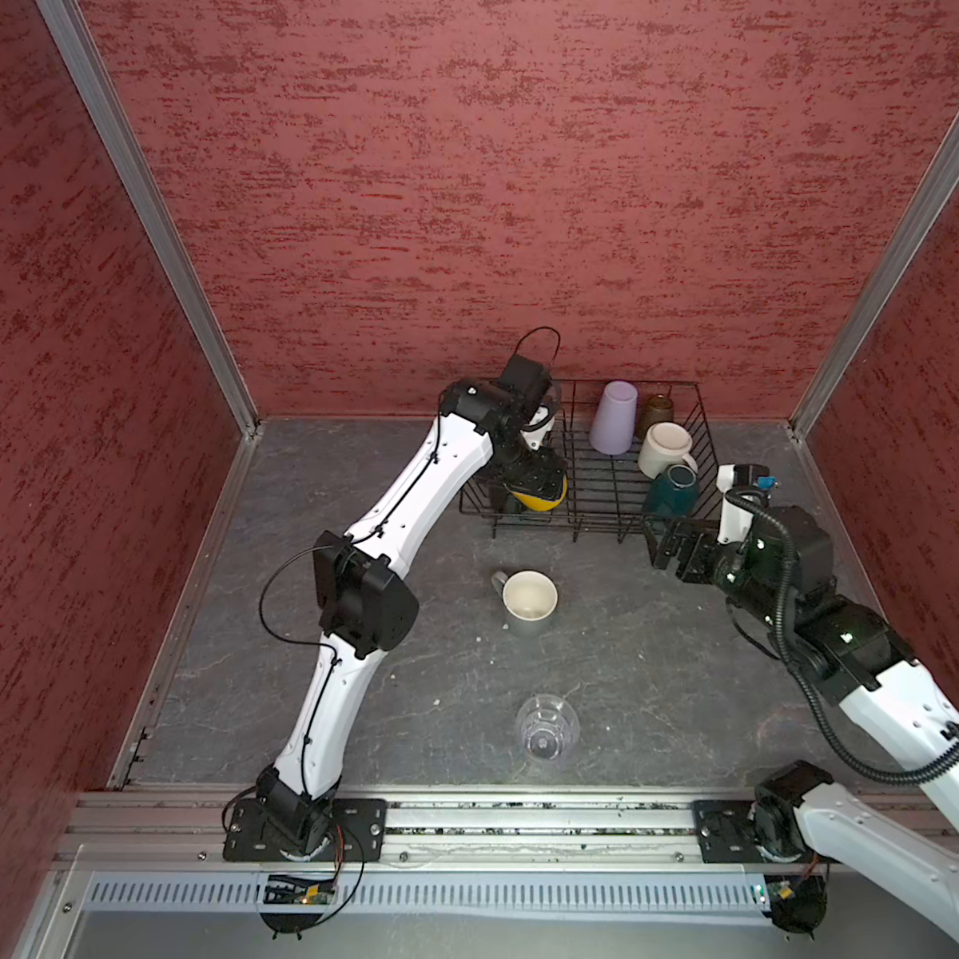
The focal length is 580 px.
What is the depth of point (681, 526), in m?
0.647
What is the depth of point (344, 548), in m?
0.566
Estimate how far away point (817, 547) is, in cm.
51.8
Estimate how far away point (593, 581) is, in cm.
100.4
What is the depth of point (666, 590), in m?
0.995
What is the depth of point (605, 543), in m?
1.049
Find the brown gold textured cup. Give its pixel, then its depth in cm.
(659, 407), 112.9 cm
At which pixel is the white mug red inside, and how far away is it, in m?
(666, 444), 1.066 m
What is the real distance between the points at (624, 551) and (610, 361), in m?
0.381
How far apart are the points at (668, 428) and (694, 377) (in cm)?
16.5
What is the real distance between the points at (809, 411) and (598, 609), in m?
0.679
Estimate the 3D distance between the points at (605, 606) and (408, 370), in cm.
60.1
